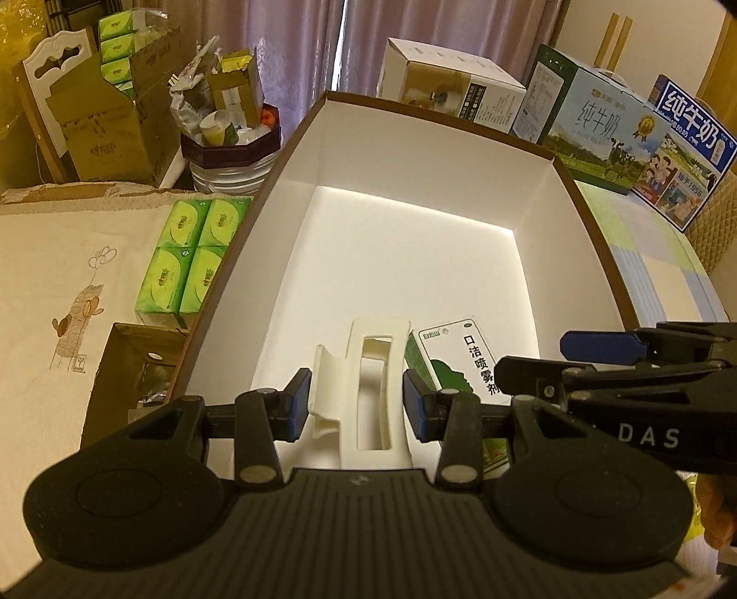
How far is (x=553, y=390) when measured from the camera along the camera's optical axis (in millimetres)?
127

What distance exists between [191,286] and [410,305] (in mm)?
362

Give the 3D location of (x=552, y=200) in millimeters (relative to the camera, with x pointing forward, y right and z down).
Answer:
(298, 191, -91)

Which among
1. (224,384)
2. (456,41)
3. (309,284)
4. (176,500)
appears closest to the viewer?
(176,500)

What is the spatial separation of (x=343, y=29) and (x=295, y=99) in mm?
395

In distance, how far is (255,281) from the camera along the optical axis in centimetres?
20.3

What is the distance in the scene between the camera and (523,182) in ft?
1.071

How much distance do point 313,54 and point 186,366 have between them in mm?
1442

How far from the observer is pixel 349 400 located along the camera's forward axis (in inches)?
5.71

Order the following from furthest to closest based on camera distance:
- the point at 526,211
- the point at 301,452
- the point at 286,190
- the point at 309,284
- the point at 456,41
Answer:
the point at 456,41
the point at 526,211
the point at 309,284
the point at 286,190
the point at 301,452

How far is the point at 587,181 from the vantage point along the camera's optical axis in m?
0.516

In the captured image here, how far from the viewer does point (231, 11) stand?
964mm

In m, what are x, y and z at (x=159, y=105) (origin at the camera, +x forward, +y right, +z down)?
(0.727, -0.563, -0.516)

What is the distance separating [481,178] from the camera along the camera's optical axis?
334mm

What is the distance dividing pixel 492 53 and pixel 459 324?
138.3 cm

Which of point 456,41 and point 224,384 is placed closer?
point 224,384

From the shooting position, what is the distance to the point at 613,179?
508mm

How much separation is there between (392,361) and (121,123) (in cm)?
88.8

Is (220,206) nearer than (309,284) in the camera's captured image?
No

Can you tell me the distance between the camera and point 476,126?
11.44 inches

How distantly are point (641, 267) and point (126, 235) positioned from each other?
3.336ft

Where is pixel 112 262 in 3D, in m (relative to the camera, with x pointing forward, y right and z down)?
(0.599, -0.542, -0.062)

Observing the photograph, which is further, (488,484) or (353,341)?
(353,341)
